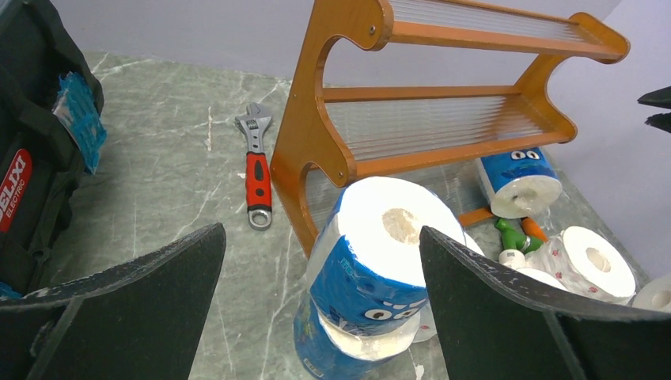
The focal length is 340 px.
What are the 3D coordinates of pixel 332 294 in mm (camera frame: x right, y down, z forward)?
(-1, 83, 278)

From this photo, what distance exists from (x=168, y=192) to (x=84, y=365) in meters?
0.43

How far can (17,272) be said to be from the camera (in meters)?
0.23

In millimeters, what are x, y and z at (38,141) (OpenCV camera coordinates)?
(-244, -42, 278)

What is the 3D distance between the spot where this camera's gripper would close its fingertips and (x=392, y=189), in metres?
0.15

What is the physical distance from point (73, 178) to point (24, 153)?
0.162 ft

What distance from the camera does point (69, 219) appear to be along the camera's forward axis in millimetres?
379

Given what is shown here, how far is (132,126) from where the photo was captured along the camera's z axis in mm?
503

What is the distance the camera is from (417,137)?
45.0cm

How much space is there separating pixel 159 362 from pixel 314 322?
24.4 cm

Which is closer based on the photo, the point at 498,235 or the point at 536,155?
the point at 536,155

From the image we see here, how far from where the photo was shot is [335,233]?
0.844ft

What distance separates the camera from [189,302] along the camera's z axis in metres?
0.11

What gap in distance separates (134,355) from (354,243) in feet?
0.58

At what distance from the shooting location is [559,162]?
871 mm

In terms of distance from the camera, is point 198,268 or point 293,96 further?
point 293,96

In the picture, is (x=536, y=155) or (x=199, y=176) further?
(x=536, y=155)

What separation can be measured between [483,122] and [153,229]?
49.7 cm

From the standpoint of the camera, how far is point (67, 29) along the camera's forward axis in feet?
1.79

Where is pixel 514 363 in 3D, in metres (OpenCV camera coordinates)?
(0.039, 0.037, 0.074)

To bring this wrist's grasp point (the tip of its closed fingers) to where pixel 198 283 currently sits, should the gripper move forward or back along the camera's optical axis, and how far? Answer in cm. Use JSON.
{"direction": "back", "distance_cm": 3.0}

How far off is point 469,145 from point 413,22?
0.726ft

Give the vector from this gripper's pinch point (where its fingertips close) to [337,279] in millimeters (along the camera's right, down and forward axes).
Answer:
(8, 50, 115)

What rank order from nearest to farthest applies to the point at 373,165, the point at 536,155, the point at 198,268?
1. the point at 198,268
2. the point at 373,165
3. the point at 536,155

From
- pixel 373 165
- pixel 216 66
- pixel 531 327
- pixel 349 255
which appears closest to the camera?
pixel 531 327

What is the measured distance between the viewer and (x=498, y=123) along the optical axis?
0.55 meters

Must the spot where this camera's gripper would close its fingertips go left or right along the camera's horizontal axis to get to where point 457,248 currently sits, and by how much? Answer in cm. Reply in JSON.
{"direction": "right", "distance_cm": 4.7}
